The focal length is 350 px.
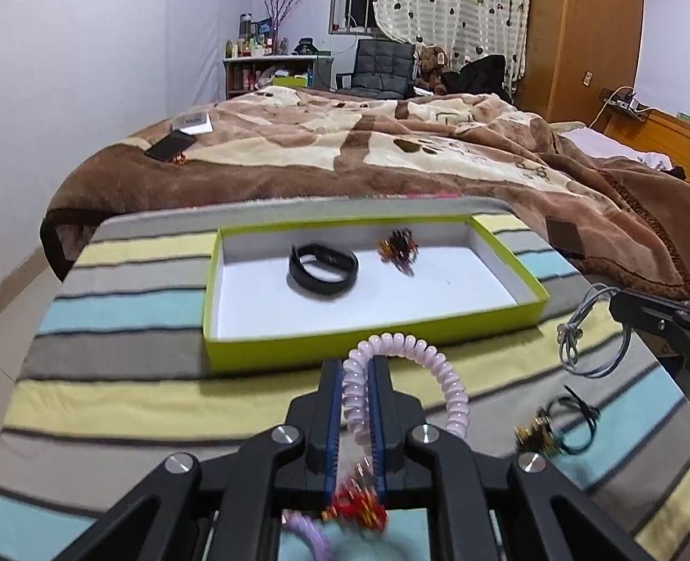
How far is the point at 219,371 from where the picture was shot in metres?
0.227

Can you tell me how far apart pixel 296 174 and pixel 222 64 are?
2150 mm

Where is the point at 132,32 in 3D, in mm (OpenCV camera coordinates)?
(-1105, -1266, 1177)

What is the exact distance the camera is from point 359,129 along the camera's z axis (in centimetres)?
97.9

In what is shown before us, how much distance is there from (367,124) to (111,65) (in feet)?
4.374

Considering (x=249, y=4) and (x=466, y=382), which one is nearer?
(x=466, y=382)

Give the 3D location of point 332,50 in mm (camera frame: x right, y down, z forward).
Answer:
(-113, -1818, 2304)

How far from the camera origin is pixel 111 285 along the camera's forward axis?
288mm

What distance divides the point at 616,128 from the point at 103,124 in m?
2.724

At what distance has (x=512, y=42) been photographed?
1886 millimetres

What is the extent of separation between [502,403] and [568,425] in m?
0.058

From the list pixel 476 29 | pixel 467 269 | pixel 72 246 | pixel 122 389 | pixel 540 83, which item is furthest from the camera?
pixel 476 29

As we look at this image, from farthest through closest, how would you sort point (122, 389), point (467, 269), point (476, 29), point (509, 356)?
point (476, 29)
point (467, 269)
point (509, 356)
point (122, 389)

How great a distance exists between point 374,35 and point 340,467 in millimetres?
2853

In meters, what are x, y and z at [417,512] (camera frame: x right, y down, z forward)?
(0.039, 0.129, 0.158)

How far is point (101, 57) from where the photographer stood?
3.482 ft

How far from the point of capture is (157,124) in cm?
84.8

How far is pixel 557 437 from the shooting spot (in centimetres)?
18.3

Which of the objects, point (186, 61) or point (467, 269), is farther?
point (186, 61)

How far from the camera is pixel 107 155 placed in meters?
0.657

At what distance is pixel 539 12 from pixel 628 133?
107.9cm

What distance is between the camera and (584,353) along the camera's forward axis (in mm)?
253

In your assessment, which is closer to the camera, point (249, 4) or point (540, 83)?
point (540, 83)
